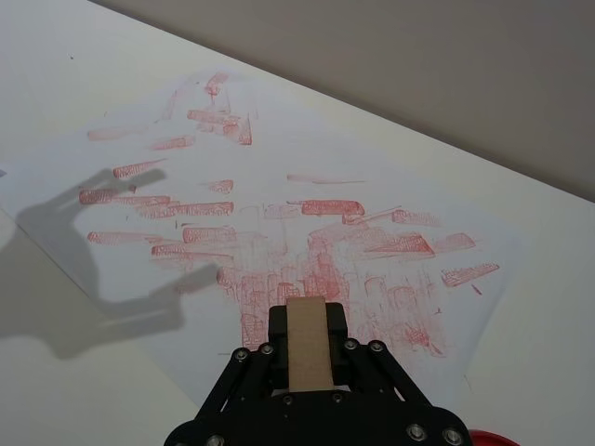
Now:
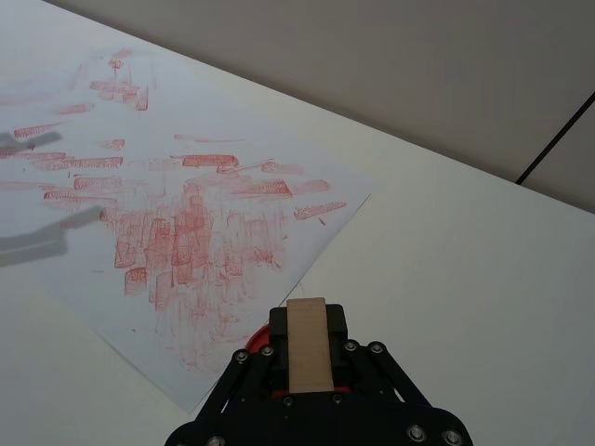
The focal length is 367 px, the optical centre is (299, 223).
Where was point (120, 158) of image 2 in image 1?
[230, 203]
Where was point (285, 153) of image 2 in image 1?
[416, 199]
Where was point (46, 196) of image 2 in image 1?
[153, 251]
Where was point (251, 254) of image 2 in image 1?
[401, 333]
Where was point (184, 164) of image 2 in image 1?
[304, 212]
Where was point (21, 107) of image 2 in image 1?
[119, 141]
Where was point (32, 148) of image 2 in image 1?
[133, 190]
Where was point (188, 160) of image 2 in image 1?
[307, 207]
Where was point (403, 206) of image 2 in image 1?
[567, 270]
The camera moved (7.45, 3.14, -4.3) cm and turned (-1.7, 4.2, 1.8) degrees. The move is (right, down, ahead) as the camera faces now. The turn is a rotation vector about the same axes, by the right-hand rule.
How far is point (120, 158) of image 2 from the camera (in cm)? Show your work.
Same point in image 1: (230, 203)
Lens distortion: small
Without the rotation = (230, 203) rotated by (1.7, -4.2, -1.8) degrees = (201, 194)
Disparity in x = 201 − 120 = 81 px
Pixels from centre = 201 − 299 = -98 px
Depth = (focal length × move right − pixels from centre × move ahead) / disparity = (367 × 7.45 − (-98) × (-4.3)) / 81 = (2734.15 − 421.4) / 81 = 2312.75 / 81 = 28.6 cm
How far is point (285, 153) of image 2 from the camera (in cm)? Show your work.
Same point in image 1: (416, 199)
Lens distortion: small
Without the rotation = (416, 199) rotated by (1.7, -4.2, -1.8) degrees = (386, 185)
Disparity in x = 386 − 285 = 101 px
Pixels from centre = 386 − 299 = 87 px
Depth = (focal length × move right − pixels from centre × move ahead) / disparity = (367 × 7.45 − 87 × (-4.3)) / 101 = (2734.15 − (-374.1)) / 101 = 3108.25 / 101 = 30.8 cm
